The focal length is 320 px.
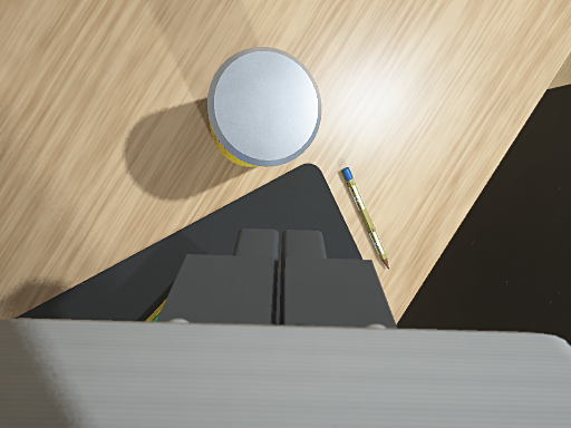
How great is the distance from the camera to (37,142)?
10.59 inches

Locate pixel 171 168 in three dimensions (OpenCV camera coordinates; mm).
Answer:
(-107, -42, 295)

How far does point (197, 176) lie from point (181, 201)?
0.03 m

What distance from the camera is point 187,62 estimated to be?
285 millimetres

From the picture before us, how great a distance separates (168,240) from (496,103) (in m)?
0.39

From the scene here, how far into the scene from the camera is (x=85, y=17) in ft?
0.86

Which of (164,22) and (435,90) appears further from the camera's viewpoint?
(435,90)

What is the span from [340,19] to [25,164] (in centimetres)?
31.5

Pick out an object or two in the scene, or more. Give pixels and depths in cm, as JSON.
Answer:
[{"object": "pencil", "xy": [365, 214], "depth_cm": 33.4}, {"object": "can", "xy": [263, 107], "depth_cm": 19.8}]

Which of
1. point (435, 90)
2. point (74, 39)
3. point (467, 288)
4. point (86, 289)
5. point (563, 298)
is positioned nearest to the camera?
point (74, 39)

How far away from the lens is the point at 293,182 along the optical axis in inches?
12.60

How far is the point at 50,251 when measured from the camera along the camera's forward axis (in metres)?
0.28

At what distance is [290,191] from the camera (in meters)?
0.32

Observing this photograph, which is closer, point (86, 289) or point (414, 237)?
point (86, 289)

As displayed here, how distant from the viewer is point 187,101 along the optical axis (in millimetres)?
289

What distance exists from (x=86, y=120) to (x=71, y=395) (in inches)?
11.64

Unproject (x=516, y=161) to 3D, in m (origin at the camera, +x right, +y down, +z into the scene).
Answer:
(0.541, -0.124, 0.738)

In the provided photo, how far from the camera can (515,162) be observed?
739 millimetres
